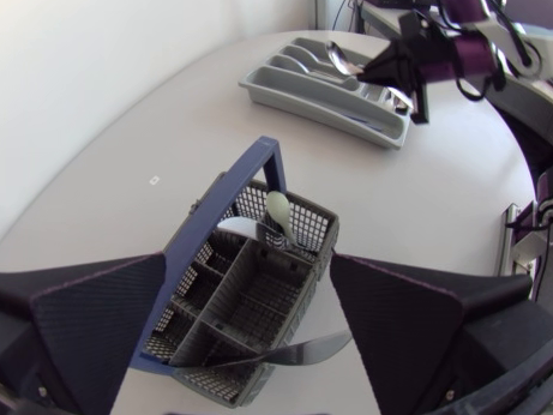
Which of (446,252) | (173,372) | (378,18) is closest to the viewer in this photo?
(173,372)

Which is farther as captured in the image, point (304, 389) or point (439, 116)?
point (439, 116)

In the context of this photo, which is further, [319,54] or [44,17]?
[319,54]

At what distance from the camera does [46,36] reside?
32.3 cm

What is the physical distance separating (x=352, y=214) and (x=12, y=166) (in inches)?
27.95

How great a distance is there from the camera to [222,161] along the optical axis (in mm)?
486

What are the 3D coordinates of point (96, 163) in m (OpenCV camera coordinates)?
(-0.401, -0.094, 0.508)

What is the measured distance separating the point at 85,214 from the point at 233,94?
427mm

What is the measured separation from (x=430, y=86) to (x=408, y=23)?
485 mm

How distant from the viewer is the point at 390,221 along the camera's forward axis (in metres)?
0.41

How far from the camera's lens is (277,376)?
0.980ft

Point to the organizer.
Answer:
[312,103]

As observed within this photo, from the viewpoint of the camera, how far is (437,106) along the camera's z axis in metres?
0.56

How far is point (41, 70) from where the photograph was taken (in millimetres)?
355

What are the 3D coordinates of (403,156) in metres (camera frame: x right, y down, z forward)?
(0.245, -0.093, 0.474)

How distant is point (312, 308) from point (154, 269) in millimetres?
291

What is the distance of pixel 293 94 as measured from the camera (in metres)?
0.58

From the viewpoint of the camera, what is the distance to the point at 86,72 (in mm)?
459
